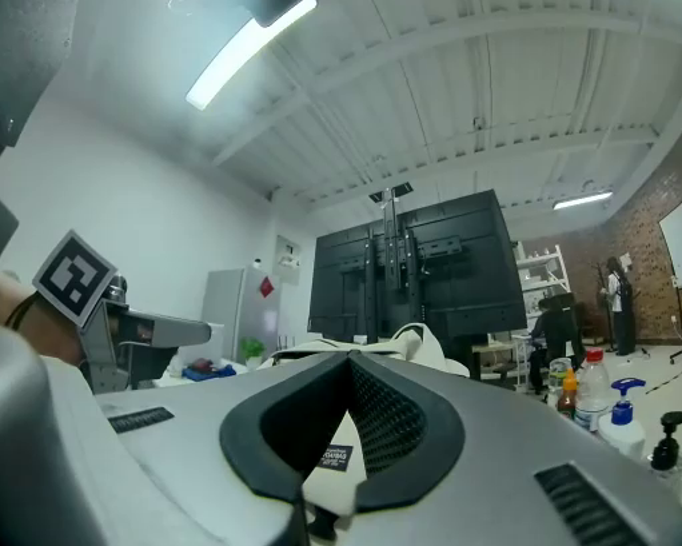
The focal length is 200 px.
- depth order the spot at pixel (350, 282) vs the spot at pixel (511, 175) - farther: The spot at pixel (511, 175).
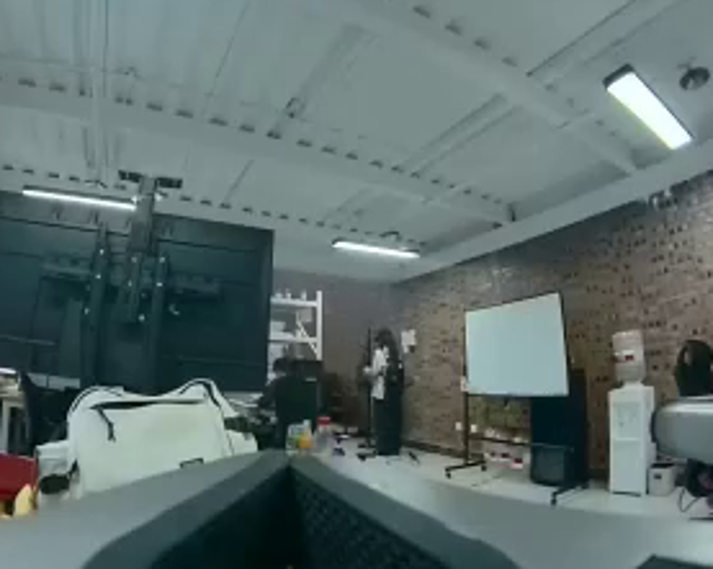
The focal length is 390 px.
- depth order the backpack seen at (148, 423) vs the spot at pixel (70, 122) - farther: The spot at pixel (70, 122).
